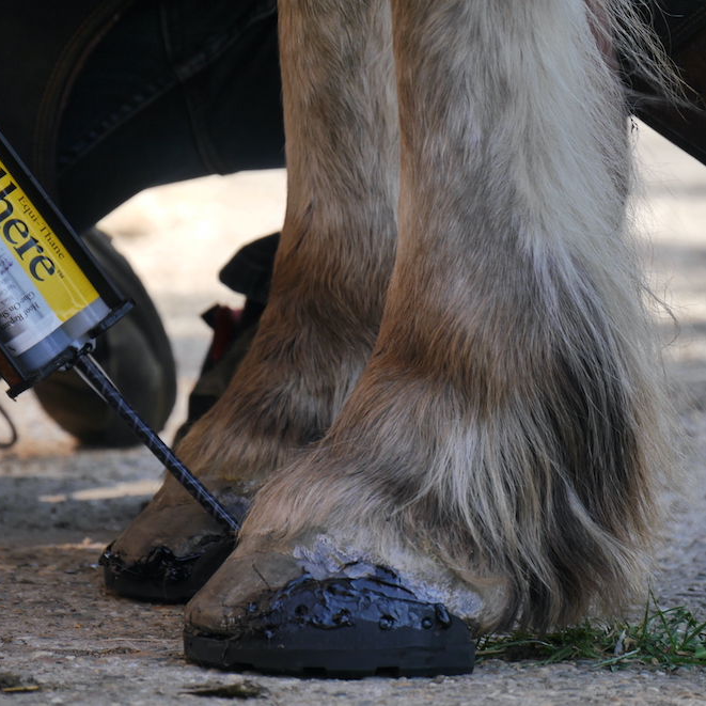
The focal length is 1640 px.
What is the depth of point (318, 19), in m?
1.070
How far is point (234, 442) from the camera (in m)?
1.079
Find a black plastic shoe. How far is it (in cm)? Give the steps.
Position in the image: (340, 633)
Opposite edges: (184, 633), (470, 631)
Apparent size = √((470 − 184)² + (633 − 631)²) = 286 px
Physical size ≈ 15.4 cm
Depth = focal length × physical size ÷ apparent size = 1640 × 15.4 ÷ 286 = 88.3 cm
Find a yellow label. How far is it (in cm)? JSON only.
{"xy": [3, 203], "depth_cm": 98.4}
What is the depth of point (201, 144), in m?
1.386
